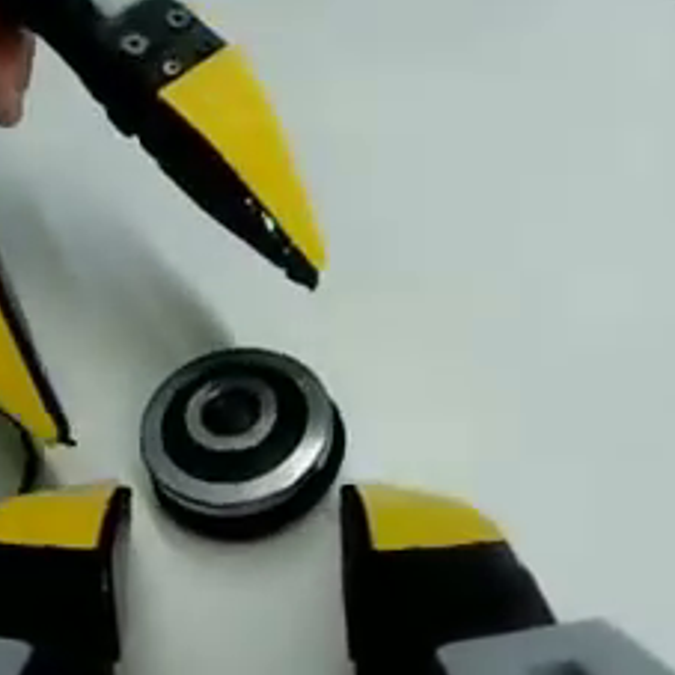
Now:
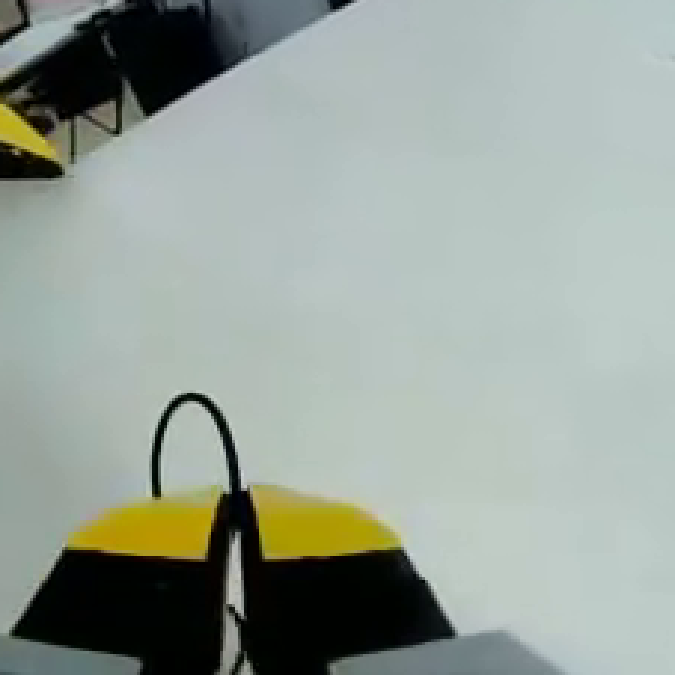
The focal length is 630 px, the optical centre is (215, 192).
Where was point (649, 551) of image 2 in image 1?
[572, 476]
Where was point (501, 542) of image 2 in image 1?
[378, 419]
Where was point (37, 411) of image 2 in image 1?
out of view
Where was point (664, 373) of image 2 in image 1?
[619, 270]
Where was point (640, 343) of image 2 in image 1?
[595, 232]
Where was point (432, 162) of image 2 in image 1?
[396, 28]
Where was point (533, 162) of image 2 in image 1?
[506, 45]
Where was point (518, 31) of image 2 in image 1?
out of view
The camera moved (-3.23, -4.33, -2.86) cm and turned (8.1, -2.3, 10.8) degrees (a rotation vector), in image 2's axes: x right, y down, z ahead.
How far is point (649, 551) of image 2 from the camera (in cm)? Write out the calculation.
Match in image 1: (572, 476)
Lens distortion: too large to triangulate
Depth ≈ 12.7 cm
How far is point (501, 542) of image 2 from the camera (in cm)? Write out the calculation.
Match in image 1: (378, 419)
Lens distortion: too large to triangulate
Depth ≈ 15.6 cm
